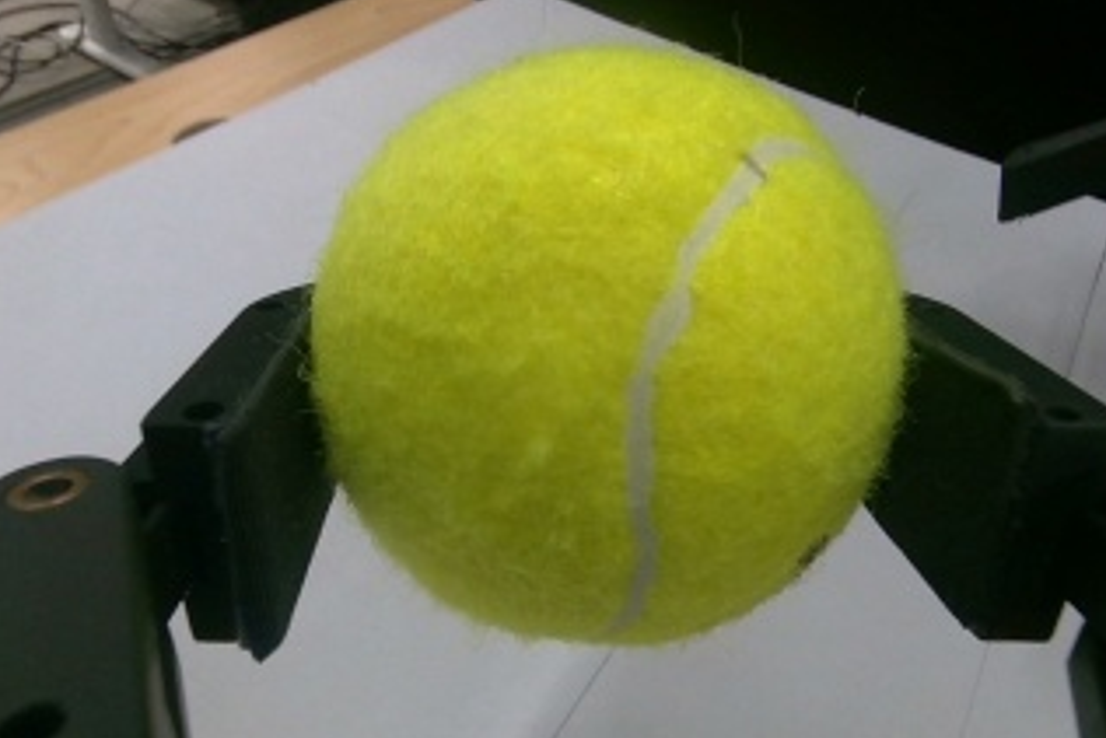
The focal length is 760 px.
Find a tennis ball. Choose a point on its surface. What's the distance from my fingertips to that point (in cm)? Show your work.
Where the fingertips would meet: pixel (575, 369), depth ≈ 10.8 cm
Tennis ball: pixel (607, 309), depth ≈ 5.6 cm
Forward = object depth - fingertip depth = 5.6 - 10.8 = -5.2 cm
Right of the fingertips ≈ 0.0 cm
Down from the fingertips ≈ -0.2 cm
Total distance = √(forward² + right² + down²) = √((-5.2)² + 0.0² + (-0.2)²) = 5.2 cm
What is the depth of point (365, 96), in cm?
41.4
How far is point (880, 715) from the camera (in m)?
0.21
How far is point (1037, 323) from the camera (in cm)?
33.6
